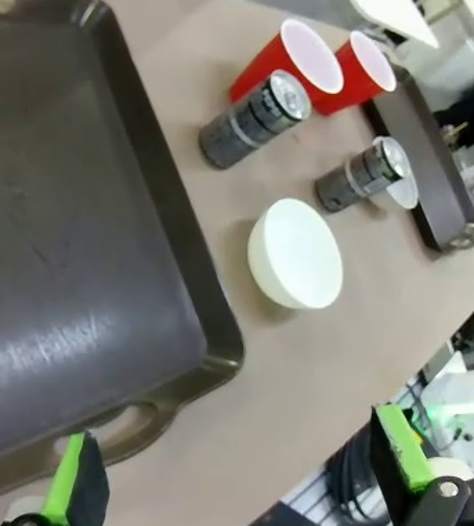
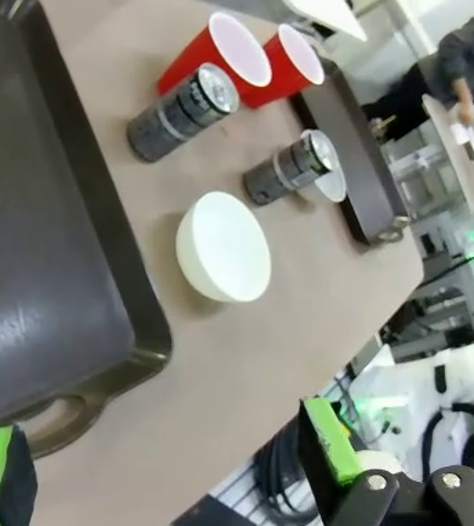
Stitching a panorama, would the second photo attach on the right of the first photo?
yes
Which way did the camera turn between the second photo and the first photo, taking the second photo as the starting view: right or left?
left
